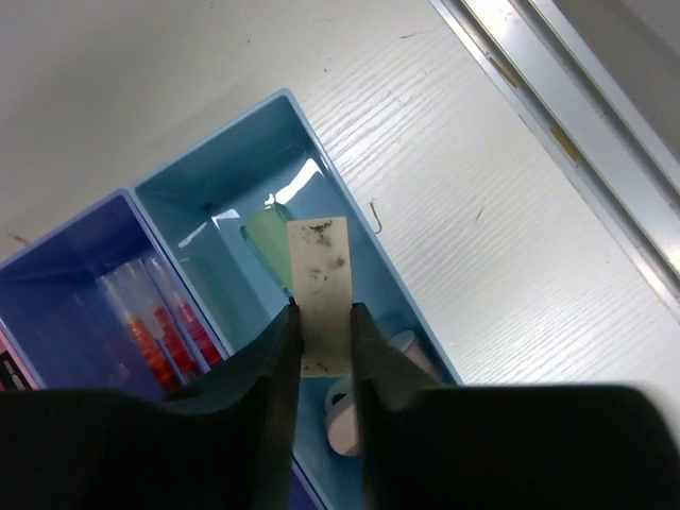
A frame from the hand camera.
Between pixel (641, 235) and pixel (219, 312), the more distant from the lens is pixel (641, 235).
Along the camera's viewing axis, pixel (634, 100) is 0.235 m out.
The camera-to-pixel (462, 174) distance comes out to 0.228 m.
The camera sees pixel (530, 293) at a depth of 0.231 m.
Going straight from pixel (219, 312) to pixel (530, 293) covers 0.166 m.
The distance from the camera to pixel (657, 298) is 0.231 m.
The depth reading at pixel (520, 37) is 0.235 m.
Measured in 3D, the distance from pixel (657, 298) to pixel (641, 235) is 0.036 m.
